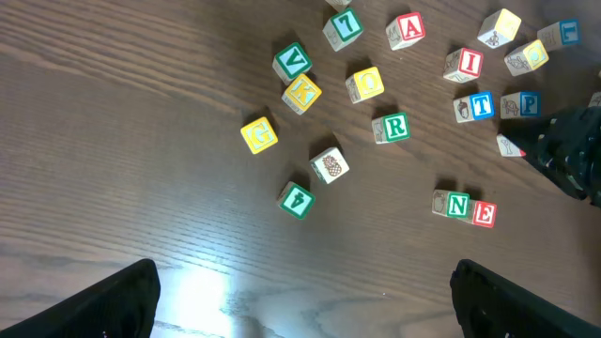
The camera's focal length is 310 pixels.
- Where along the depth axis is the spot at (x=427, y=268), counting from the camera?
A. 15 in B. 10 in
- A
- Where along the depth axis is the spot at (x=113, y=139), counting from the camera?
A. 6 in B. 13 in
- B
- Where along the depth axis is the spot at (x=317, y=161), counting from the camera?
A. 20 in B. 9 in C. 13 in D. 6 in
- C
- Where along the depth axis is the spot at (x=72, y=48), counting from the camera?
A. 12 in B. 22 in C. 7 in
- A
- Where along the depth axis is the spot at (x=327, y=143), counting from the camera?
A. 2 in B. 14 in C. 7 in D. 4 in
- B
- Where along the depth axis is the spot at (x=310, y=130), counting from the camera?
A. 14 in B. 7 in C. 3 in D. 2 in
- A
